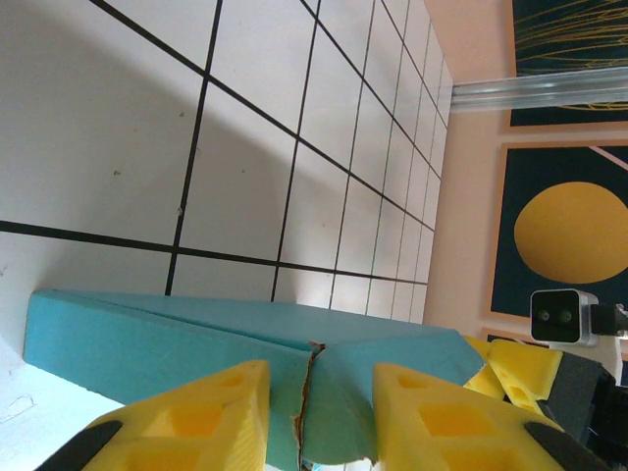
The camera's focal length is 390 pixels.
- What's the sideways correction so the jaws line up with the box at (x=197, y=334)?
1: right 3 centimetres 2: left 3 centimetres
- 2
